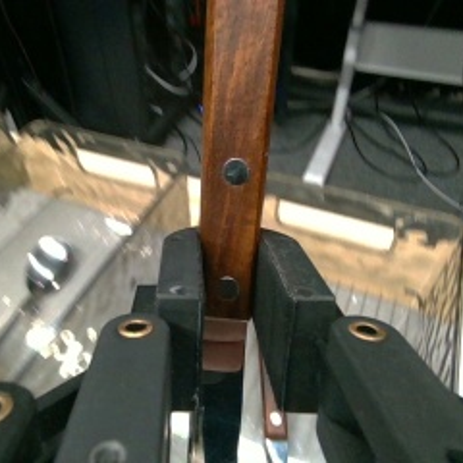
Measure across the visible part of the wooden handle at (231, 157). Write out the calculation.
Actual span ≈ 1.1 cm
Opposite edges: (205, 155), (264, 160)
Apparent span = √((264 − 205)² + (160 − 155)²) = 59 px
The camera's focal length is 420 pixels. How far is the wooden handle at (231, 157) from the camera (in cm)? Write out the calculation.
Distance = focal length × actual span / apparent span = 420 × 1.1 / 59 = 7.8 cm
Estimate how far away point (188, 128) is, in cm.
167.6
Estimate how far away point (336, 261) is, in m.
0.31
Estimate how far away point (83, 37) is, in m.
1.33
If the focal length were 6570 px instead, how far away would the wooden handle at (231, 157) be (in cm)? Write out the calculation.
Distance = focal length × actual span / apparent span = 6570 × 1.1 / 59 = 122.5 cm
